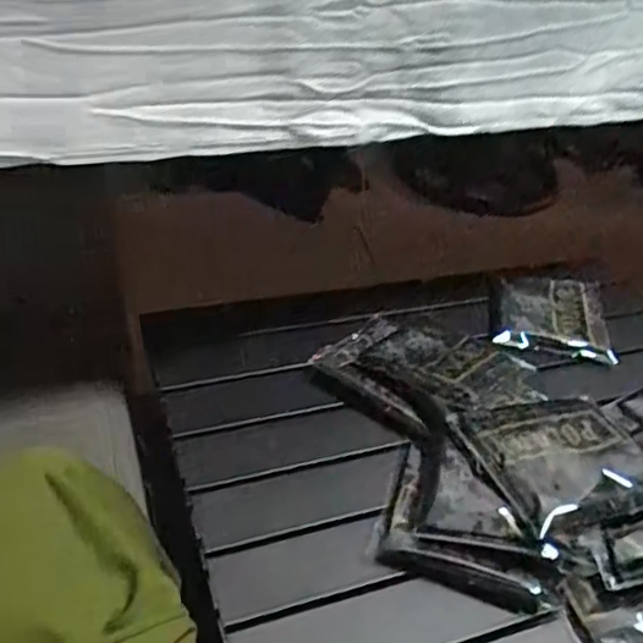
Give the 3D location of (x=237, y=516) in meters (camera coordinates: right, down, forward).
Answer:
(-0.065, 0.152, 0.540)

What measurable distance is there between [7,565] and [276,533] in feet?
0.68

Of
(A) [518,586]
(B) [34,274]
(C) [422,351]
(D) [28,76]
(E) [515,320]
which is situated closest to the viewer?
(D) [28,76]

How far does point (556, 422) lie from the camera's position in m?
0.57

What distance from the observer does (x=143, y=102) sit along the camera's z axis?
459 mm

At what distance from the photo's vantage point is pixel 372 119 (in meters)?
0.53

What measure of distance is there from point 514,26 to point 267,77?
0.21 m

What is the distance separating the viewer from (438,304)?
2.529 feet

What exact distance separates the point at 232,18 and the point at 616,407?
1.484 ft

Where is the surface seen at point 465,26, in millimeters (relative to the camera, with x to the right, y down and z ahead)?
(107, -219, 513)

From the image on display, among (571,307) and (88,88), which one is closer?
(88,88)

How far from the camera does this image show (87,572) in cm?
37.8

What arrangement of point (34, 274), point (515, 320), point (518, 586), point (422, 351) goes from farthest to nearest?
point (515, 320) > point (422, 351) > point (34, 274) > point (518, 586)

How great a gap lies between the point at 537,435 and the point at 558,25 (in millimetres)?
334

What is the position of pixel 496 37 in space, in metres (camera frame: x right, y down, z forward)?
(0.136, -0.221, 0.537)

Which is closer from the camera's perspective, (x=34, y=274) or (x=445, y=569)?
(x=445, y=569)

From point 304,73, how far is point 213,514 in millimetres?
338

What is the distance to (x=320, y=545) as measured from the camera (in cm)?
52.9

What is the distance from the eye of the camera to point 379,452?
59.9 cm

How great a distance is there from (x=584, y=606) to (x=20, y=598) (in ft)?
1.24

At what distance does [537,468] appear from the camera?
1.684 ft

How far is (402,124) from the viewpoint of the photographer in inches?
21.45

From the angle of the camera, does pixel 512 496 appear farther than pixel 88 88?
Yes
